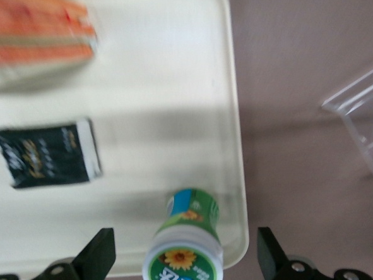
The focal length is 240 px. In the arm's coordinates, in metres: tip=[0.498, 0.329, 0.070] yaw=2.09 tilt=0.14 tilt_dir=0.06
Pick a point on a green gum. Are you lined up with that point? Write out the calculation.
Green gum: at (186, 245)
Where the gripper would land: (189, 225)
Error right in the image: about -0.001 m
Error up in the image: about -0.008 m
Image right, in the arm's axes = (cos(yaw), sin(yaw)) = (cos(2.09), sin(2.09)) = (-0.496, 0.868)
Image up, in the arm's axes = (-sin(yaw), cos(yaw)) = (-0.868, -0.496)
Move = error right * image right + error up * image up = -0.001 * (-0.496, 0.868) + (-0.008) * (-0.868, -0.496) = (0.007, 0.003) m
New position = tip + move = (0.498, 0.329) + (0.007, 0.003) = (0.505, 0.332) m
Distance to move = sqrt(0.007^2 + 0.003^2) = 0.008 m
Lined up (within 0.02 m)? 0.008 < 0.02, so yes
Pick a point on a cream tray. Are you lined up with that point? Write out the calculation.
Cream tray: at (157, 71)
Where the gripper would land: (189, 225)
Error right in the image: about -0.032 m
Error up in the image: about 0.100 m
Image right, in the arm's axes = (cos(yaw), sin(yaw)) = (cos(2.09), sin(2.09)) = (-0.496, 0.868)
Image up, in the arm's axes = (-sin(yaw), cos(yaw)) = (-0.868, -0.496)
Move = error right * image right + error up * image up = -0.032 * (-0.496, 0.868) + 0.100 * (-0.868, -0.496) = (-0.071, -0.077) m
New position = tip + move = (0.498, 0.329) + (-0.071, -0.077) = (0.427, 0.252) m
Distance to move = sqrt((-0.071)^2 + (-0.077)^2) = 0.105 m
Lined up (within 0.02 m)? 0.105 >= 0.02, so no
